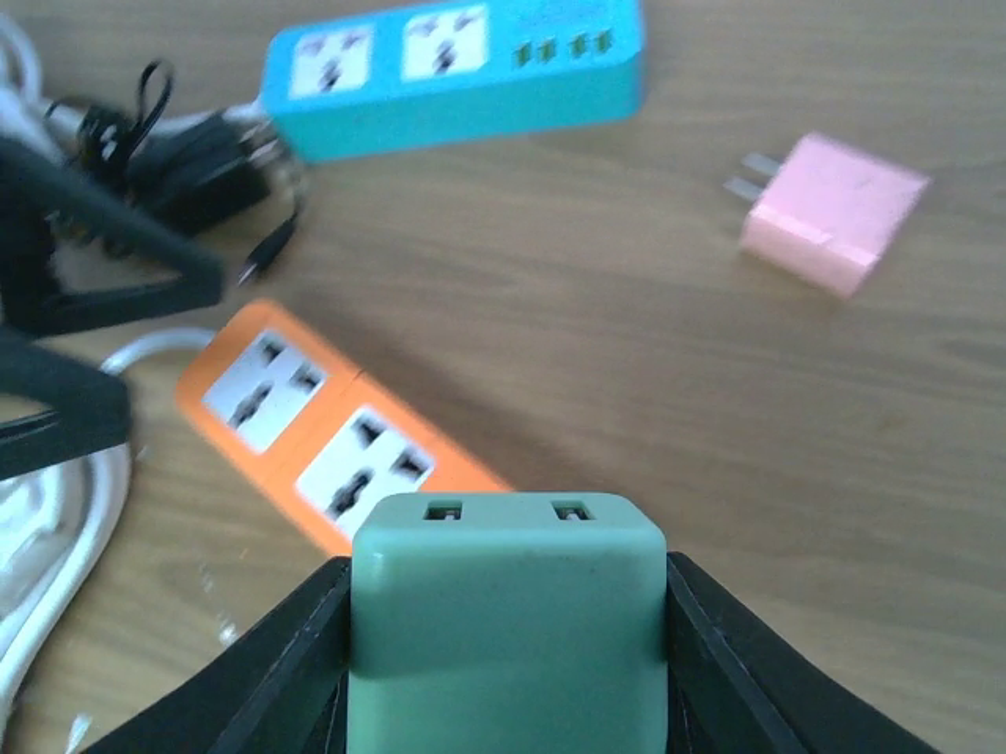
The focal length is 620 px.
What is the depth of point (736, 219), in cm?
23.4
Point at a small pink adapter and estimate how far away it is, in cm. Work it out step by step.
Position in the image: (826, 219)
Edges: (785, 268), (845, 145)
Apparent size = √((845 − 785)² + (268 − 145)²) = 137 px
Real size ≈ 4.5 cm
Distance from the camera = focal length × real size / apparent size = 620 × 4.5 / 137 = 20.4 cm
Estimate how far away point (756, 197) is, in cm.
23.6
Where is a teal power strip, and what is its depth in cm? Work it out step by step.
Position in the image: (508, 608)
Edges: (351, 623), (664, 623)
Apparent size = 664 − 351 = 313 px
Real size ≈ 3.9 cm
Distance from the camera = focal length × real size / apparent size = 620 × 3.9 / 313 = 7.7 cm
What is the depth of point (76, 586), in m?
0.22
